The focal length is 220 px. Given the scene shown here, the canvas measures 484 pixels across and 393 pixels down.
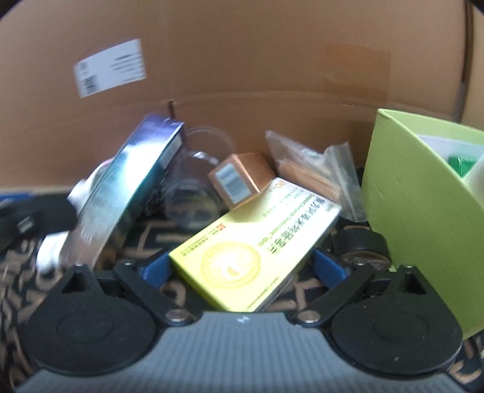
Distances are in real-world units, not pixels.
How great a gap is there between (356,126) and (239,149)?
11.6cm

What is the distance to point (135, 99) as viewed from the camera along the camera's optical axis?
0.572ft

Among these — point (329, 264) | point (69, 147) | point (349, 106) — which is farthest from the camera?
point (69, 147)

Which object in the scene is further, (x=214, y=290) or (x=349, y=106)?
(x=349, y=106)

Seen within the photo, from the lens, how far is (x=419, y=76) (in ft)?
0.487

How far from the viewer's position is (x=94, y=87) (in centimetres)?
16.3

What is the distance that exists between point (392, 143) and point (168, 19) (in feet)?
0.624

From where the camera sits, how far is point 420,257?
9.4 cm

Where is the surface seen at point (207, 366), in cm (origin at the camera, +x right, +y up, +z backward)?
(-0.8, -3.7, -3.8)

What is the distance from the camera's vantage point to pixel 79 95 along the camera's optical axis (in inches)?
6.51

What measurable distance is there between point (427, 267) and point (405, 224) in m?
0.032

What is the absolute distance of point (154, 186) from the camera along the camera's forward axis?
0.537 feet

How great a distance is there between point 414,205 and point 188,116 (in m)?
0.185

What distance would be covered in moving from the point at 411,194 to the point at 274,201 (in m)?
0.097

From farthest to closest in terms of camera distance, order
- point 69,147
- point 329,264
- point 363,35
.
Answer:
point 69,147 > point 363,35 > point 329,264

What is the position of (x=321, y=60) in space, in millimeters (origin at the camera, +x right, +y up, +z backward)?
(65, 113, -154)

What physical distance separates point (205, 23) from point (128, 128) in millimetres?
119

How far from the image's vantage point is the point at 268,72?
0.163 m

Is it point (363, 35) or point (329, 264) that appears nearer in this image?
point (329, 264)

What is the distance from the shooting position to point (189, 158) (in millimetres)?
177

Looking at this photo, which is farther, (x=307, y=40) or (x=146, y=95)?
(x=146, y=95)

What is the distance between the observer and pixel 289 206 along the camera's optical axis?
162 millimetres

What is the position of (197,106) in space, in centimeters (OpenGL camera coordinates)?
(-3.9, 7.7, -18.2)
